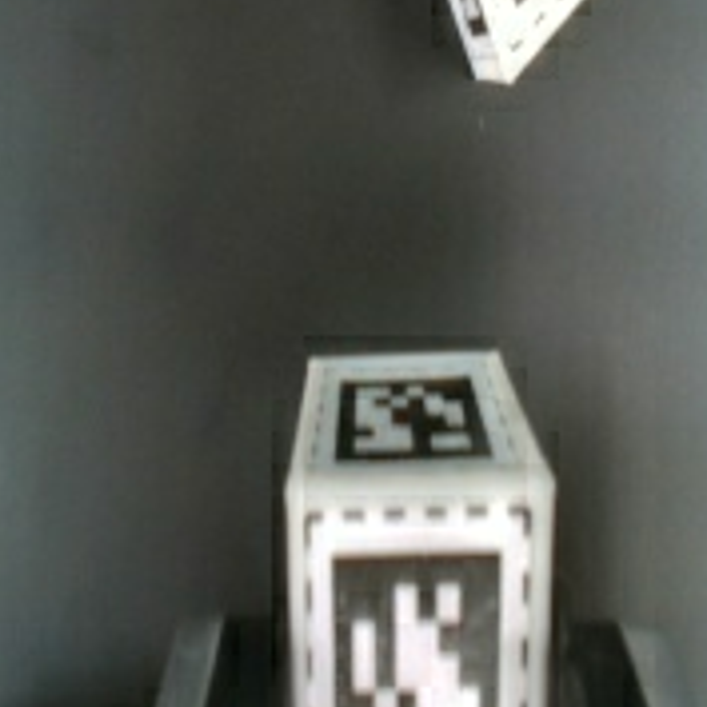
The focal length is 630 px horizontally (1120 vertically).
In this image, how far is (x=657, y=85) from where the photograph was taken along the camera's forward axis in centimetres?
13.3

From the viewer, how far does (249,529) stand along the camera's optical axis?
148 mm

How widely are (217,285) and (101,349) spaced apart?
0.088 ft

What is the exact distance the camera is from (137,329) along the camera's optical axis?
0.463 feet

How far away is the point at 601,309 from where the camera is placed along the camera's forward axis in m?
0.141

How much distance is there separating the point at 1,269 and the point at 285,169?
0.062 meters

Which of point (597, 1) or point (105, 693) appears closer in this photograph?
point (597, 1)

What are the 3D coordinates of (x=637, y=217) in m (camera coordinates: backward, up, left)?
(-0.138, 0.017, -0.063)

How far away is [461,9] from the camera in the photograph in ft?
0.395

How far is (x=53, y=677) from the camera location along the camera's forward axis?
6.03 inches

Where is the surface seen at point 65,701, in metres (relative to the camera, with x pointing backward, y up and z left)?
(-0.154, -0.046, 0.068)

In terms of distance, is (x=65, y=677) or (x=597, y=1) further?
(x=65, y=677)

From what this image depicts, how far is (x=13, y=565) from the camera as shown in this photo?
0.489ft

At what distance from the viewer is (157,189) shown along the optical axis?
0.447 feet

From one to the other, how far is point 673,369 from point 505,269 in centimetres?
4.1

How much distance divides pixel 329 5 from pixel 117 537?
83 millimetres

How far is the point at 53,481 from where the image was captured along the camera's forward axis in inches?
5.75

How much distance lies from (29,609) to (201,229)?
0.066 metres

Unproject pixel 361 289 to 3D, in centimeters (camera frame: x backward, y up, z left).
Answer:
(-14.1, 0.8, -0.2)

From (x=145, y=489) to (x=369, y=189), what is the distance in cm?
6.4
